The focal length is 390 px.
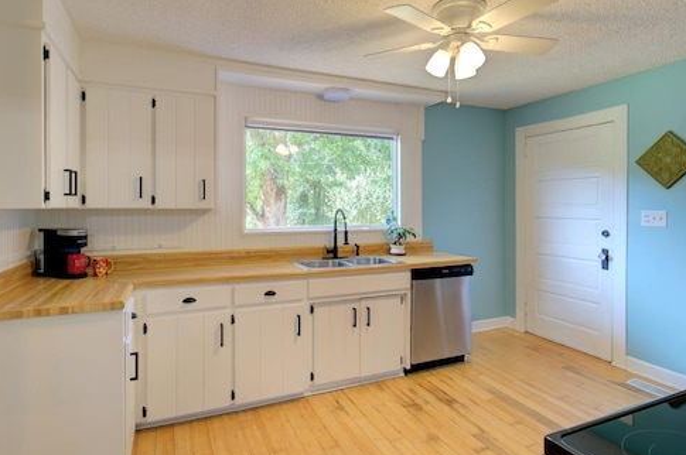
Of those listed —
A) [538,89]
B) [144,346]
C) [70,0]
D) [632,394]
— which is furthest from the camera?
[538,89]

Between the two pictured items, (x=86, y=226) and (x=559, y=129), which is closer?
(x=86, y=226)

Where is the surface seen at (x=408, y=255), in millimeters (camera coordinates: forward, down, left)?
(3659, 246, -600)

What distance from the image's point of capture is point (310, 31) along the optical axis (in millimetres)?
2268

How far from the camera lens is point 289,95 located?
3221 millimetres

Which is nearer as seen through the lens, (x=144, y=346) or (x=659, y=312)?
(x=144, y=346)

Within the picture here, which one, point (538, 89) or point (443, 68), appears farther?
point (538, 89)

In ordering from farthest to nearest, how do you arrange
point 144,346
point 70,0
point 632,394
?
point 632,394
point 144,346
point 70,0

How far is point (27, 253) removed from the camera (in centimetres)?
240

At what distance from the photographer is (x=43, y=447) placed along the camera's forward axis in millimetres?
1740

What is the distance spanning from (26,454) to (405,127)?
3.41 m

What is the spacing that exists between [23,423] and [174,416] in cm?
82

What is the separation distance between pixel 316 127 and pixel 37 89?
80.5 inches

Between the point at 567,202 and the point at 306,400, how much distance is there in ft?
9.43

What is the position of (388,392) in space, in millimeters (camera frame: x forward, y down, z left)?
(2874, 1168, -321)

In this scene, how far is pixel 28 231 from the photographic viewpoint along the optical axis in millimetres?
2440

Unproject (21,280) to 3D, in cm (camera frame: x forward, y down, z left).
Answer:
(218, 29, 180)

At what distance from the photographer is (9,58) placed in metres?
1.66

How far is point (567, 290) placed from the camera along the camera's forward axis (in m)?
3.72

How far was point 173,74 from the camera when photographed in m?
2.56

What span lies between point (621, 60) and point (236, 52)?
8.89ft

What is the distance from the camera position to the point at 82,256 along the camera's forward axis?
2.32 m

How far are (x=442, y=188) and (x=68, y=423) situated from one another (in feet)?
11.1
